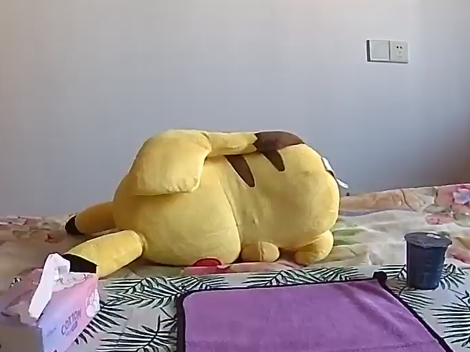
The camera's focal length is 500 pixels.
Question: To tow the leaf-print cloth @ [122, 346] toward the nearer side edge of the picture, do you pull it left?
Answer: yes

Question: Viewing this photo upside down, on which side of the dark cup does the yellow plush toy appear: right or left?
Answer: right

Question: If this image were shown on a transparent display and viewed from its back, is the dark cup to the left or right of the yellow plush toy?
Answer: left

